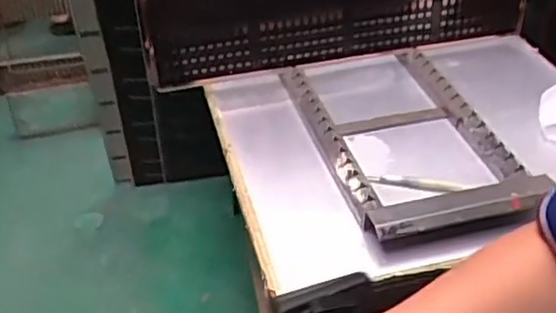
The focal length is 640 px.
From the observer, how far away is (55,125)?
5.295ft

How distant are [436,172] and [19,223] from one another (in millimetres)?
943

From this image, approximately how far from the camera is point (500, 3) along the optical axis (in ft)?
2.946

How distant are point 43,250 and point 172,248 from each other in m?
0.248

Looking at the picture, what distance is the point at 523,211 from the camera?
637 millimetres

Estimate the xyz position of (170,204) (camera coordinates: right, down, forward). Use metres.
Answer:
(-0.235, 0.105, 1.396)

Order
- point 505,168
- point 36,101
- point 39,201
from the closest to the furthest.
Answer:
point 505,168
point 39,201
point 36,101

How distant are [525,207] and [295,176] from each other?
0.265m

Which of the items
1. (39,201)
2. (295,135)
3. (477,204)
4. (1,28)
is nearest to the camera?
(477,204)

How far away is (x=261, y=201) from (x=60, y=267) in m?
0.597

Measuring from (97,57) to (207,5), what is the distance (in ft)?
1.225

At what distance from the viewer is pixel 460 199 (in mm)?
623

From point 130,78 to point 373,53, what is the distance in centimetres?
51.3

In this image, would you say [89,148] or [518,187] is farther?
[89,148]

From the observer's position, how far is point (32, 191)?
53.98 inches

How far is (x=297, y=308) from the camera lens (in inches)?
16.63

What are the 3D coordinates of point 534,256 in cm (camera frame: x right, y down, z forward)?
(16.7, 6.5, 41.7)

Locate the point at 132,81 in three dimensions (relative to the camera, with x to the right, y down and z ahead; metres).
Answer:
(-0.273, -0.141, 1.190)

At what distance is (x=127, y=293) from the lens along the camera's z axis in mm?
1238

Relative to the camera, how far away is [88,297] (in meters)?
1.204

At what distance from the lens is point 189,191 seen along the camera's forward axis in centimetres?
144.7

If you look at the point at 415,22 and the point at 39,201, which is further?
the point at 39,201

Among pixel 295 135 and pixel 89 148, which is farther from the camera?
pixel 89 148
